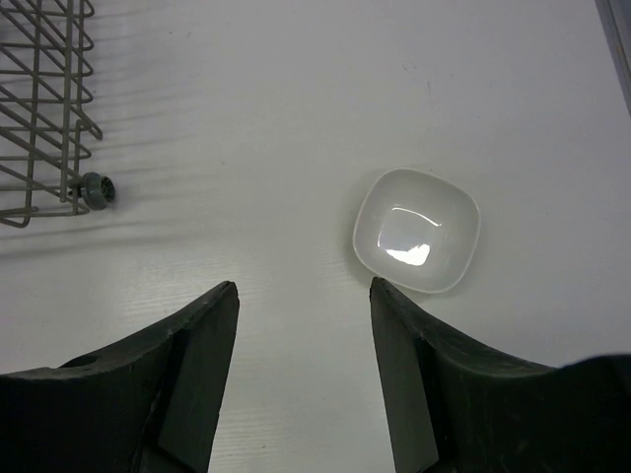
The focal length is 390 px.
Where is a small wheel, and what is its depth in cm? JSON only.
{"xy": [97, 189], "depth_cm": 35.1}
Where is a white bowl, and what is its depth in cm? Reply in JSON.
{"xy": [417, 226], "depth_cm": 38.0}
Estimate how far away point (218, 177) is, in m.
0.392
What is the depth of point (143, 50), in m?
0.420
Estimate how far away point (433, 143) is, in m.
0.398
